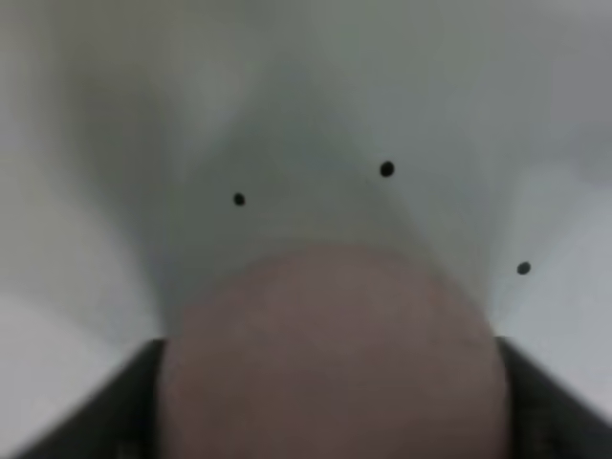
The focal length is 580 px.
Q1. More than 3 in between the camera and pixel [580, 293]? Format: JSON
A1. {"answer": true}

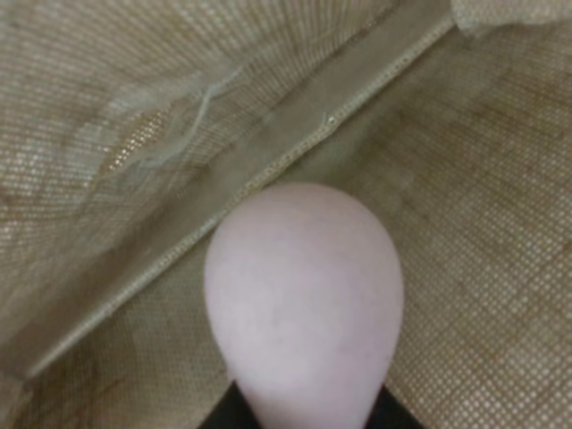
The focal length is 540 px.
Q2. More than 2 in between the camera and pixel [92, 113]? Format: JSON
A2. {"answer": true}

